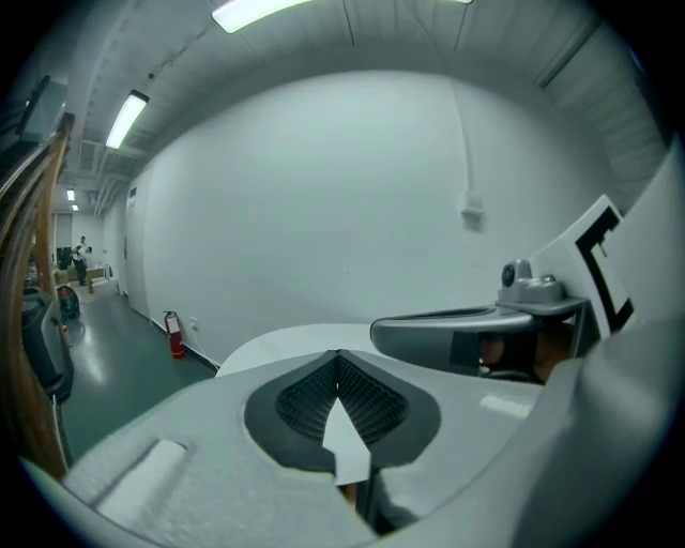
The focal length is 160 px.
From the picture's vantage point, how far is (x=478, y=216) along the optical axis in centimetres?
57.8

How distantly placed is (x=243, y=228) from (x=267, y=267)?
273 millimetres

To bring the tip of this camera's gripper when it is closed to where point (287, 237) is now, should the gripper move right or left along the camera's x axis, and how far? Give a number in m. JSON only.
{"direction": "left", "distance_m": 0.277}

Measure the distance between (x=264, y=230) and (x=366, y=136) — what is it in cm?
69.5

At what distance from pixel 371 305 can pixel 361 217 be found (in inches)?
15.73

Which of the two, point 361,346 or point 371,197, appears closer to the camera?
point 361,346

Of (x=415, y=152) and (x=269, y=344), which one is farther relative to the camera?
(x=415, y=152)

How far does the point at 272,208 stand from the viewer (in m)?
0.77

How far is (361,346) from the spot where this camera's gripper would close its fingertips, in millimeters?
496

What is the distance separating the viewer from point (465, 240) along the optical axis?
0.61 meters

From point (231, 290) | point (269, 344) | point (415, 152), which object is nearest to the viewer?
point (269, 344)

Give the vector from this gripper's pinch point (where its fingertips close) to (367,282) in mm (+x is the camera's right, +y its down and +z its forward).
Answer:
(109, -9, 608)

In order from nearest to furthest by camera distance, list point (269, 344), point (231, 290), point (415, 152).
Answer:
1. point (269, 344)
2. point (415, 152)
3. point (231, 290)

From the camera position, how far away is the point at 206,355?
106.0 centimetres

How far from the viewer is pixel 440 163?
583mm

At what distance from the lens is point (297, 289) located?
0.79 m

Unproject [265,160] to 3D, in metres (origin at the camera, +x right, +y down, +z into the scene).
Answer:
(-0.421, -0.627, 0.747)

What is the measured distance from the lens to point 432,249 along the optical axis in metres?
0.64

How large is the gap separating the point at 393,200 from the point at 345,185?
22.7 cm

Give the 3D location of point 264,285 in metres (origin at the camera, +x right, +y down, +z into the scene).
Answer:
(-0.418, 0.071, 0.830)

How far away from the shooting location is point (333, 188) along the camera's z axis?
697 mm

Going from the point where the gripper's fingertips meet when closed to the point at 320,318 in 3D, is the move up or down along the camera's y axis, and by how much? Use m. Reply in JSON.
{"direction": "down", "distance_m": 0.178}

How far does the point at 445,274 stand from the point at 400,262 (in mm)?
212

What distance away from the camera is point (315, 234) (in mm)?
740

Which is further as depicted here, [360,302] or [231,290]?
[231,290]

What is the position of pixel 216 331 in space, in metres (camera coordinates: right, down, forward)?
(-0.915, 0.434, 0.974)

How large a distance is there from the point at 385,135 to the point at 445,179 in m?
0.35
